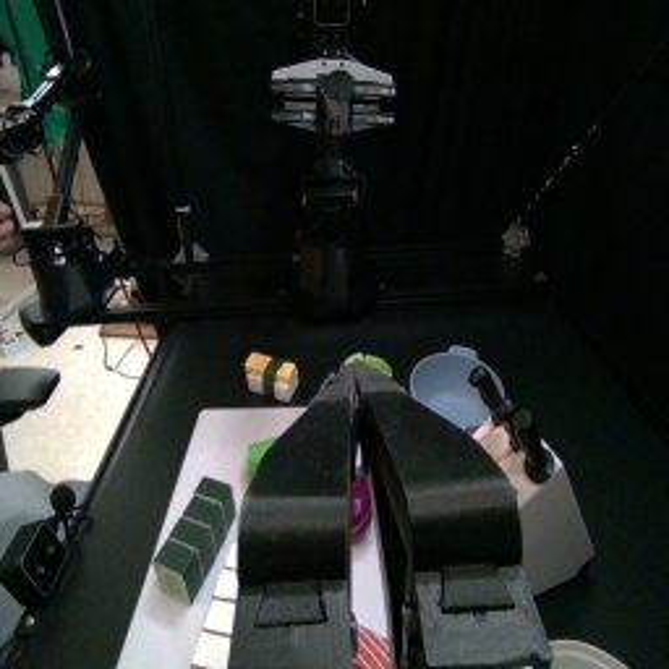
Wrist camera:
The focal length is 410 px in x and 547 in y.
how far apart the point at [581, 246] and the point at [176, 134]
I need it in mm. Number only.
764
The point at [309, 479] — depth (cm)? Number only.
7.9
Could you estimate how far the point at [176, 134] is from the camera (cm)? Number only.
78.9
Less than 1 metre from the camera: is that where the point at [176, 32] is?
yep
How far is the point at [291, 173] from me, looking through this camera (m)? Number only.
0.839
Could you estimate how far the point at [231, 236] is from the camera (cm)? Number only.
87.8
